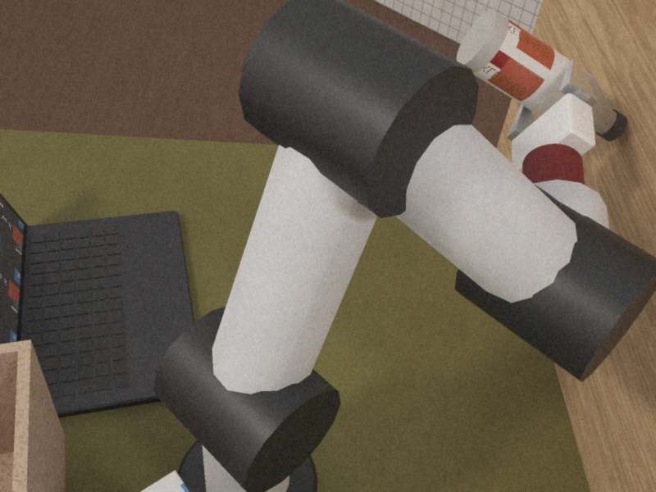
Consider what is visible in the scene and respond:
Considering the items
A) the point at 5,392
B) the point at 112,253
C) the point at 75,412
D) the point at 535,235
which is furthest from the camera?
the point at 112,253

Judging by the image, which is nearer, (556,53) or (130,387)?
(556,53)

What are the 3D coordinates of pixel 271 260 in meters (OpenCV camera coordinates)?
(-0.039, 0.010, 0.499)

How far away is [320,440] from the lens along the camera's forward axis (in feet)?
2.052

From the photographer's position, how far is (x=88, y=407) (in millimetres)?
783

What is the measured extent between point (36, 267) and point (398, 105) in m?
0.664

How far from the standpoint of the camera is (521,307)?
0.527 meters

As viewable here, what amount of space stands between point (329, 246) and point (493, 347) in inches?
18.90

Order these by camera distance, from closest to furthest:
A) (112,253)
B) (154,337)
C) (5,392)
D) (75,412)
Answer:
(5,392) < (75,412) < (154,337) < (112,253)

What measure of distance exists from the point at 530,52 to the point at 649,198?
0.589 feet

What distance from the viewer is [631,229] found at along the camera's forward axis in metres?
0.710

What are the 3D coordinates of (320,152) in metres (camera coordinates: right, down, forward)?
(-0.005, -0.058, 0.442)

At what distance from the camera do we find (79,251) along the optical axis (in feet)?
3.083

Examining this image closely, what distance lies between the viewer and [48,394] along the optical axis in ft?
2.313

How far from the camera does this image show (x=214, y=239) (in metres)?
0.993

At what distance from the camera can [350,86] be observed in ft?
1.378

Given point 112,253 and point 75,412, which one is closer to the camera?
point 75,412

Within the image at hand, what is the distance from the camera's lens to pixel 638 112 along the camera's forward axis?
2.325ft

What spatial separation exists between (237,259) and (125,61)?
184.4 centimetres

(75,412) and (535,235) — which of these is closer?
(535,235)

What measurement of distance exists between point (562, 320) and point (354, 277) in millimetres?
476

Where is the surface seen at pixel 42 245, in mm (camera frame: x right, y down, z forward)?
(-376, -1, 942)

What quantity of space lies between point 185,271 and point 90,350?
0.161 m
